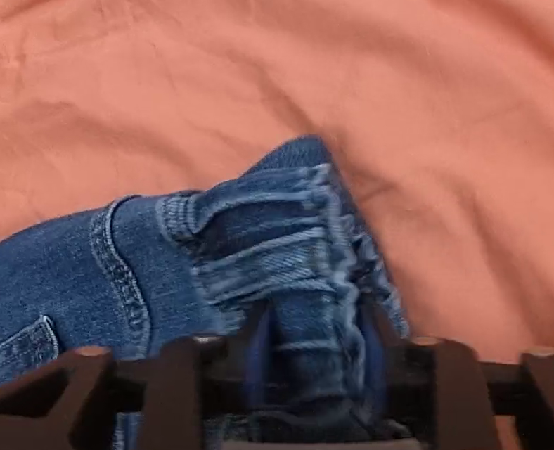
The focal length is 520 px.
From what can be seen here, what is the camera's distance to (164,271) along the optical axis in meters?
0.163

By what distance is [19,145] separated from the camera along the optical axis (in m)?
0.323

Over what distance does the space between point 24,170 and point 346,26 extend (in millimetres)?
219

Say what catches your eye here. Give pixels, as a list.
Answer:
- jeans (271, 229)

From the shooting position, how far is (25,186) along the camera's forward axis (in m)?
0.301

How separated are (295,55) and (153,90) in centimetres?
8.6

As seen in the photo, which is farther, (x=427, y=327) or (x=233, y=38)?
(x=233, y=38)

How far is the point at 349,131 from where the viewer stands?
0.689ft

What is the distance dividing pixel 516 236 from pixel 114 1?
12.21 inches

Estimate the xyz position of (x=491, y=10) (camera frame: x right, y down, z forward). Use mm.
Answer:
(92, -93, 199)

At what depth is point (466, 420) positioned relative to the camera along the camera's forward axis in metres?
0.067

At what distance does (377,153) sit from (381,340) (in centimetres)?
11.0

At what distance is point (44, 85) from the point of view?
0.337m

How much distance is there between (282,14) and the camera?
0.255m

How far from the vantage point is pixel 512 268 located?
0.531 feet

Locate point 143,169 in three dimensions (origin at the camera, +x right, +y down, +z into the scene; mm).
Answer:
(-68, -27, 258)

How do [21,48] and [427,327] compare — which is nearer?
[427,327]

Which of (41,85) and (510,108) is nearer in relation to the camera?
(510,108)
